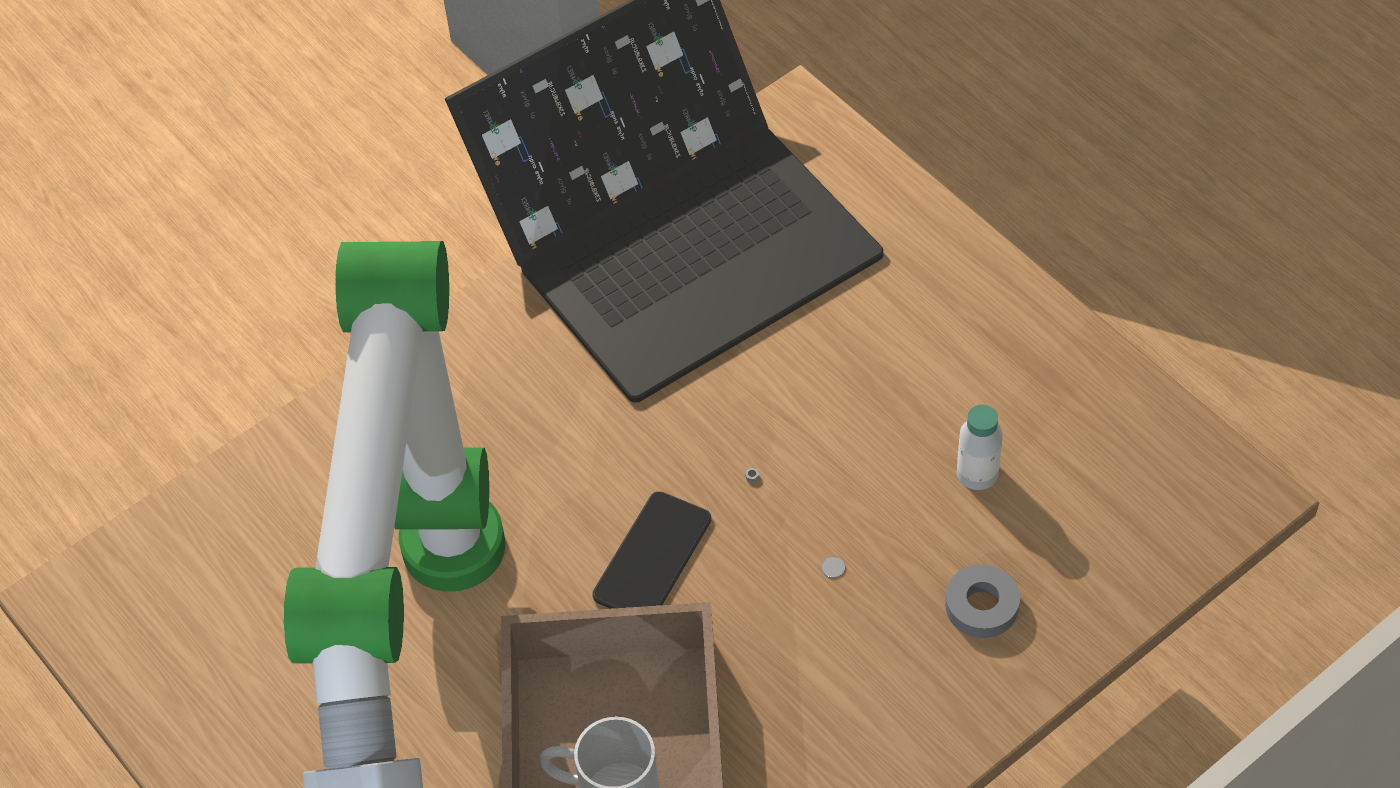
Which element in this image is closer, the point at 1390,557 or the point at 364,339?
the point at 364,339

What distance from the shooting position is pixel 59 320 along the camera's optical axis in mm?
3629

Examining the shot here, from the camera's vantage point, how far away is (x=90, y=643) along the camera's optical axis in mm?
2437

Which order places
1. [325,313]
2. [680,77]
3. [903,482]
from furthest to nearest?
1. [325,313]
2. [680,77]
3. [903,482]

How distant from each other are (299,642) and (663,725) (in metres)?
0.463

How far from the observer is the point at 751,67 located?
385.8cm

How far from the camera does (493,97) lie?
8.559 feet

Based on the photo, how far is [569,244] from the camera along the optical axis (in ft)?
8.806

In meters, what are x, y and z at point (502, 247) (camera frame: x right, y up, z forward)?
(-0.294, 0.218, 3.673)

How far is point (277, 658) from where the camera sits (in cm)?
241.9

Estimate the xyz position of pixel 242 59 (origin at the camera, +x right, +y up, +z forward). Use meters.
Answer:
(-0.725, 0.530, 3.911)

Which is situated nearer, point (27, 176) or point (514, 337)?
point (514, 337)

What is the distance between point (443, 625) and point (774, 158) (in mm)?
669

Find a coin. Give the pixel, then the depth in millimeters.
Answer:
[833, 567], 2450 millimeters

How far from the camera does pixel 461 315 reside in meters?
2.650

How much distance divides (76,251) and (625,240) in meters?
1.330

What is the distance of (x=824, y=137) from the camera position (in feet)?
9.094

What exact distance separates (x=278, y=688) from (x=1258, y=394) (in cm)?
162.8
